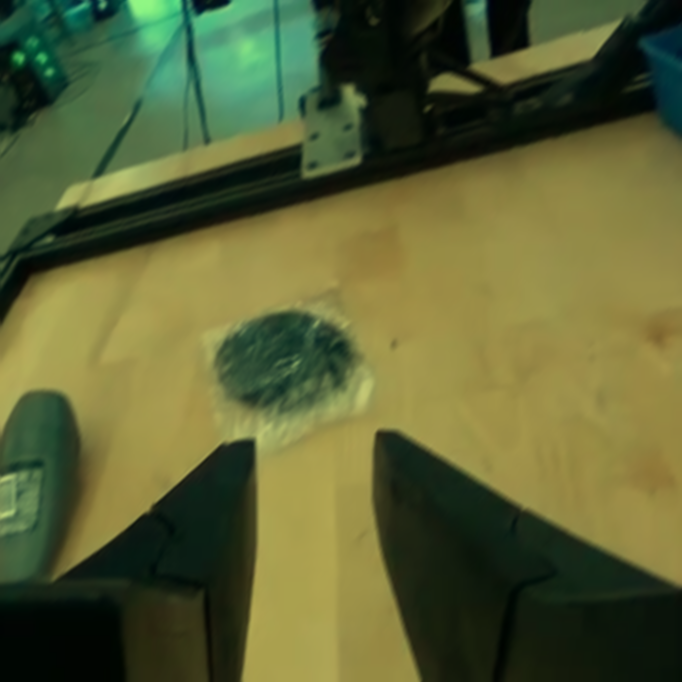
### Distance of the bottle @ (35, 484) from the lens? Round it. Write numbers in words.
Thirty-three centimetres

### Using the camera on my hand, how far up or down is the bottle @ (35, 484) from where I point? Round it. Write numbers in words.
Down by thirteen centimetres

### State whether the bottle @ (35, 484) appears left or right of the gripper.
Left

